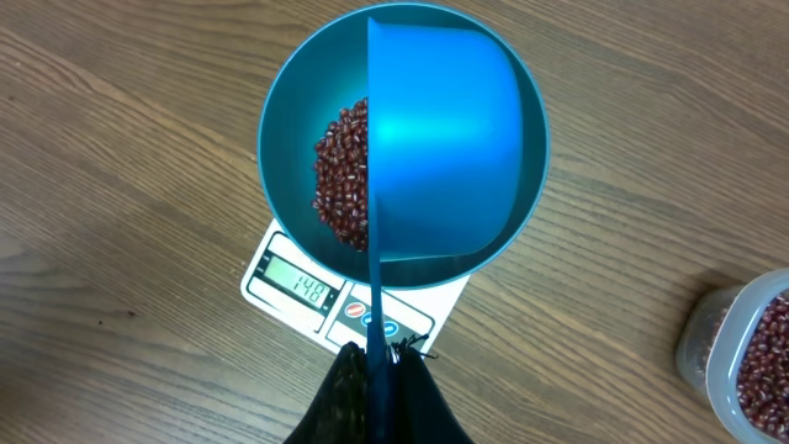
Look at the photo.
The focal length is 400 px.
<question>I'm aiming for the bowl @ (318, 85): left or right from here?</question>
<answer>Left.</answer>
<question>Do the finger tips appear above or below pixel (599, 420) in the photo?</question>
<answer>The finger tips appear above pixel (599, 420) in the photo.</answer>
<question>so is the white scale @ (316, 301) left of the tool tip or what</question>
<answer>yes</answer>
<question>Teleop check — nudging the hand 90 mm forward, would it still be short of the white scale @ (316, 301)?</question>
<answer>yes</answer>
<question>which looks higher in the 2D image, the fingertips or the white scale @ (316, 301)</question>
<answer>The white scale @ (316, 301) is higher in the 2D image.</answer>
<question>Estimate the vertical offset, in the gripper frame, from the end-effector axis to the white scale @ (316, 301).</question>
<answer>The gripper should go 116 mm down.</answer>
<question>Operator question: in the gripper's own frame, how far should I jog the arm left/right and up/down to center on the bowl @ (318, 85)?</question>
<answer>It's 50 mm left and 42 mm up in the gripper's frame.</answer>
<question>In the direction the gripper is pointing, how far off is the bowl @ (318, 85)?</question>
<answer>It's 208 mm.</answer>
